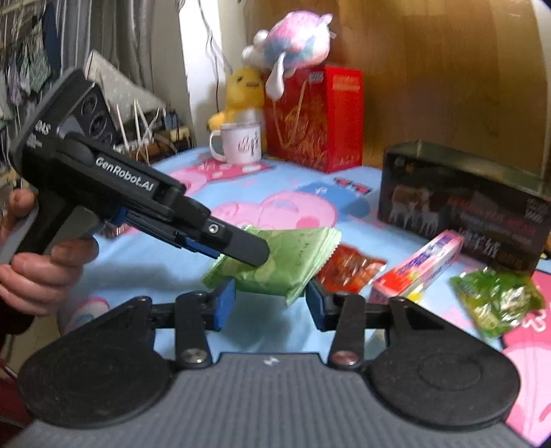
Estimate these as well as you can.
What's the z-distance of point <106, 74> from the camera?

Roughly 62.0 cm

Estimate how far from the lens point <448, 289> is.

Roughly 16.7 cm

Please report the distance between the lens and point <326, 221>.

Roughly 28.9 cm

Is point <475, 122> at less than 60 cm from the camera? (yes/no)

Yes

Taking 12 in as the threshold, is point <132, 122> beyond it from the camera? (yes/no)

Yes

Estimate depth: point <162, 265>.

Roughly 23.9 cm

